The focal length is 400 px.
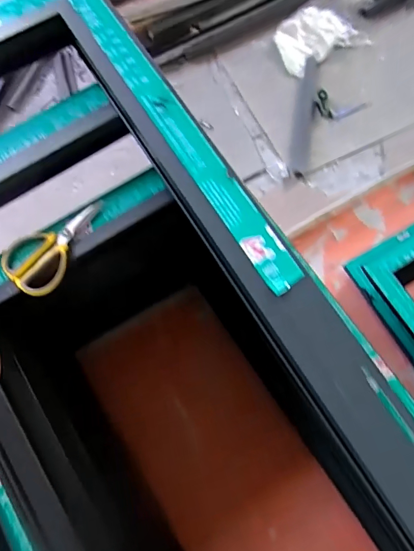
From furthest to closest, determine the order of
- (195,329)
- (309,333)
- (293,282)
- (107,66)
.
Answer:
(195,329), (107,66), (293,282), (309,333)

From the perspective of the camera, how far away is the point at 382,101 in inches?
46.09

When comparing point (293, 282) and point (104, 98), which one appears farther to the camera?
point (104, 98)

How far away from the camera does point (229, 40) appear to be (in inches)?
49.20

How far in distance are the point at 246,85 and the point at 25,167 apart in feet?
2.803

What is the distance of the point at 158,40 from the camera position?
1207 mm

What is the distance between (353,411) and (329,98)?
3.426 ft

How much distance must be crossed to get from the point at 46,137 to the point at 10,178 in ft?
0.249

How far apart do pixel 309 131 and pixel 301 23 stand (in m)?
0.362

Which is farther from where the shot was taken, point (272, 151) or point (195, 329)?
point (272, 151)

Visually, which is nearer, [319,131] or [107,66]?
[107,66]

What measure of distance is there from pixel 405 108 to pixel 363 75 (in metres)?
0.158

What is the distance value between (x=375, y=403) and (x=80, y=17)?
58.6 cm

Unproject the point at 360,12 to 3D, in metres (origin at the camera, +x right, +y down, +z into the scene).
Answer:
(0.482, -0.826, 1.264)

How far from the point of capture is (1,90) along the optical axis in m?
1.173

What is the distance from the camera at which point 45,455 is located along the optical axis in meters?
0.576

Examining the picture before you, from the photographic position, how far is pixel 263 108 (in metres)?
1.201

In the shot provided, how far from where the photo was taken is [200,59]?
123.5 cm

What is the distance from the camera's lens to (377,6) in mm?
1251

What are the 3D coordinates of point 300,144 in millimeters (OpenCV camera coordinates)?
(279, -390, 1202)

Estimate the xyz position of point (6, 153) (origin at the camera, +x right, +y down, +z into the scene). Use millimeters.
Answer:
(-280, -170, 562)

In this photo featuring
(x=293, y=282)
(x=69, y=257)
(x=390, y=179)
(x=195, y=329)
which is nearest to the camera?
(x=293, y=282)

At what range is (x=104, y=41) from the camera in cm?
53.4
